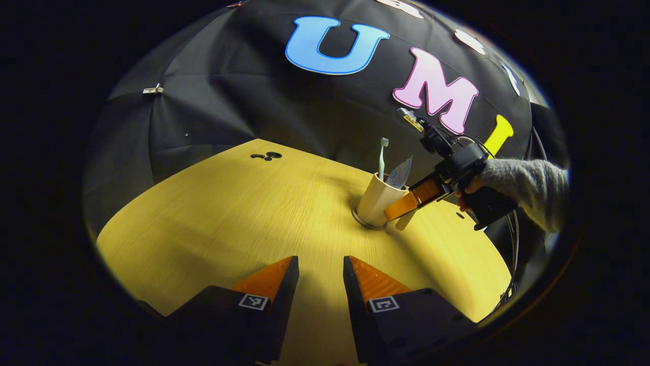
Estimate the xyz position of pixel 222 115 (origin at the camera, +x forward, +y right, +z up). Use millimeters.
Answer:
(461, -376, 302)

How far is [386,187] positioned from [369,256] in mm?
145

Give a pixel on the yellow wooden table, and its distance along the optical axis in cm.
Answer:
(228, 223), 21.3 cm

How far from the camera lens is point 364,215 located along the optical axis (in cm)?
32.6

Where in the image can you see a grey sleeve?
(528, 185)

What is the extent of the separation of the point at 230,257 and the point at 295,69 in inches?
23.07

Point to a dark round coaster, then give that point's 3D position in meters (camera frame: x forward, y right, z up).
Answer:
(363, 222), at (0.324, 0.083, -0.083)

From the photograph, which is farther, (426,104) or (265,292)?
(426,104)

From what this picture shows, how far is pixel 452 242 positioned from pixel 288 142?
69.4 centimetres

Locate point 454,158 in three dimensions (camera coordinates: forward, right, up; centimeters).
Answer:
(18.7, 20.1, 5.0)

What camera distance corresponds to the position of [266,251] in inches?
7.72

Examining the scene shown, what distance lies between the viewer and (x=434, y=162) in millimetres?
560

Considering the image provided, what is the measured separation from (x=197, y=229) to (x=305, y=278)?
0.17 m

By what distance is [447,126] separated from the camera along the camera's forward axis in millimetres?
453

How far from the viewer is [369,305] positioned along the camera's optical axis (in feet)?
0.21

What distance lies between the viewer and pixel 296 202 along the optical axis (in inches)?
12.74

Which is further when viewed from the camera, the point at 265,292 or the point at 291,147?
the point at 291,147

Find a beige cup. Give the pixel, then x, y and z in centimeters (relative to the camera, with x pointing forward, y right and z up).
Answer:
(375, 203), at (30.8, 10.1, -3.7)

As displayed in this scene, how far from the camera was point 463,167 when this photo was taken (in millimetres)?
174

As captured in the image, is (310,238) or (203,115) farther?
(203,115)

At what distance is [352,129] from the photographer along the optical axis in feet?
1.76
